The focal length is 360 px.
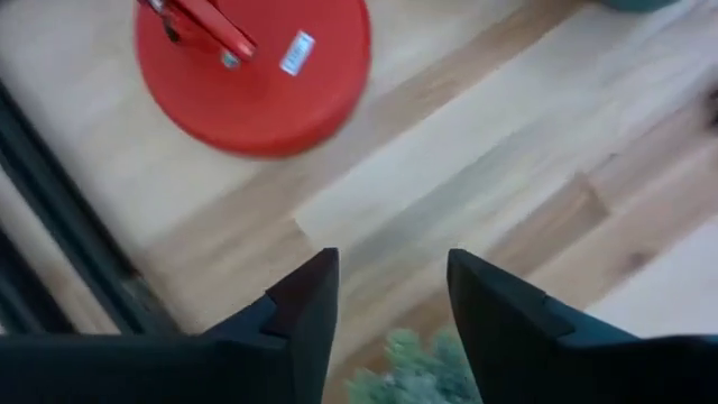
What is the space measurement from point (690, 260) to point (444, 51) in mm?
231

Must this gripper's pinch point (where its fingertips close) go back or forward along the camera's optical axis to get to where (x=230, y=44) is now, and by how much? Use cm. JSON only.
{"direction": "forward", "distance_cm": 6.9}

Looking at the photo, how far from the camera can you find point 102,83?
0.241m

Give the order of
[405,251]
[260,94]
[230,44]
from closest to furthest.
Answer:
[230,44], [260,94], [405,251]

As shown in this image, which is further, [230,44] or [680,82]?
[680,82]

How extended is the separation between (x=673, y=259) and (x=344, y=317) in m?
0.238

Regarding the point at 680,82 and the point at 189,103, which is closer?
the point at 189,103

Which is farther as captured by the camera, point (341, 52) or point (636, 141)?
point (636, 141)

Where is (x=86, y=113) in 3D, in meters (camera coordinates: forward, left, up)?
(0.241, 0.184, 0.061)

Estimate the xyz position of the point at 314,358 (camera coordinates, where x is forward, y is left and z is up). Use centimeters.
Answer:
(7.9, 1.0, -3.3)

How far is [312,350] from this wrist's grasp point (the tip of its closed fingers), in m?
0.041

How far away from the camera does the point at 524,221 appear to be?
25.3 cm

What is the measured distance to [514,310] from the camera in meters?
0.069

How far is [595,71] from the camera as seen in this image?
0.839 feet

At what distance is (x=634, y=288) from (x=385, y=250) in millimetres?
180

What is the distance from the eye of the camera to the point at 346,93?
8.92 inches

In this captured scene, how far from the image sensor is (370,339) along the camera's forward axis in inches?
9.75

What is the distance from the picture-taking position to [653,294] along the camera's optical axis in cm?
25.6

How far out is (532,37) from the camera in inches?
9.99

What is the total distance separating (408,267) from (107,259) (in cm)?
19.7

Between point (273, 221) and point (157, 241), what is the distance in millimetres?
78

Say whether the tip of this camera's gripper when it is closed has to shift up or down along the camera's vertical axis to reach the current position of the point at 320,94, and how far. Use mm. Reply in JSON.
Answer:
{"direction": "up", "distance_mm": 87}

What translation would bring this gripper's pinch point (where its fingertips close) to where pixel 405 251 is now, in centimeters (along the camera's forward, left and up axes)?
(14.0, -1.9, -1.3)

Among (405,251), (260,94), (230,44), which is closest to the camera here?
(230,44)

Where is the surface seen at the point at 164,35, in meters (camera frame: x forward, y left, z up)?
(0.220, 0.121, 0.104)

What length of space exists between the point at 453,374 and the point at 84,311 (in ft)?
0.801

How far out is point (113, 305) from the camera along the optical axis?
0.745 ft
